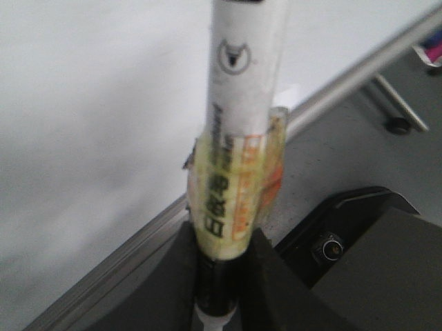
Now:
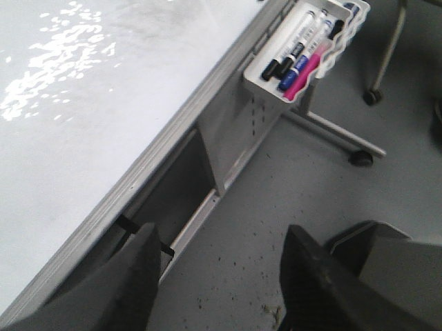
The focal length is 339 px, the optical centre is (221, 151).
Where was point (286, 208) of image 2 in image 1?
[304, 151]
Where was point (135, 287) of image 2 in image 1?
on the gripper
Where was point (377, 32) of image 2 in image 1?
out of view
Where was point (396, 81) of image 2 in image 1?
out of view
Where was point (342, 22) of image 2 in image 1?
out of view
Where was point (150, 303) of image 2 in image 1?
on the gripper
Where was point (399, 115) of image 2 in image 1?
out of view
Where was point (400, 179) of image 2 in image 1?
[425, 156]
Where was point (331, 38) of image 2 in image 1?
out of view
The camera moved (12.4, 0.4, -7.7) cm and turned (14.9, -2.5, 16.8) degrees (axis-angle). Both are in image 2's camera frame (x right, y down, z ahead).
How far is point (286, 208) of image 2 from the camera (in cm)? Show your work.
In image 1: (304, 151)
Lens distortion: small
With the camera's turn undone = (304, 151) rotated by (-14.9, 2.5, -16.8) degrees = (331, 213)
Disparity in x = 331 − 286 = 45 px
Pixels from centre = 331 − 221 = 110 px
Depth = (focal length × move right − pixels from centre × move ahead) ÷ disparity = (339 × 12.4 − 110 × (-7.7)) ÷ 45 = (4203.6 − (-847)) ÷ 45 = 5050.6 ÷ 45 = 112.2 cm
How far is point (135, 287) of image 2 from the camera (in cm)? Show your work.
In image 1: it moves with the camera, so can't triangulate
Depth by eye ≈ 8.5 cm
